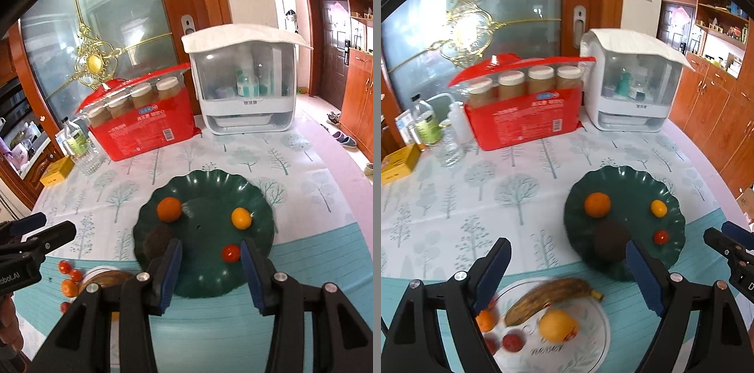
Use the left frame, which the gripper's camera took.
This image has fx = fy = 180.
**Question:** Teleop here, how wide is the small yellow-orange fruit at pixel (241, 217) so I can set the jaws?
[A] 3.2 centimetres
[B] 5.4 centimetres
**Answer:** [A] 3.2 centimetres

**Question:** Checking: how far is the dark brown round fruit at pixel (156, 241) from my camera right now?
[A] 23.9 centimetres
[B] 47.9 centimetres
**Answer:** [A] 23.9 centimetres

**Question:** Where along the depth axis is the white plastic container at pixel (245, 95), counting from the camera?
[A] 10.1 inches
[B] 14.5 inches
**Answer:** [B] 14.5 inches

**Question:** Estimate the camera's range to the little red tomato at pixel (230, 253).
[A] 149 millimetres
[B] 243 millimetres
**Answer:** [B] 243 millimetres

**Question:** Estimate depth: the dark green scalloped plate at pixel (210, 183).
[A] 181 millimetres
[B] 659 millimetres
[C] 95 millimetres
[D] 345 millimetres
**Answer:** [D] 345 millimetres

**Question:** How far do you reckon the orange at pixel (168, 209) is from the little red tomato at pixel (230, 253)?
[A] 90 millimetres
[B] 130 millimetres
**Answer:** [B] 130 millimetres

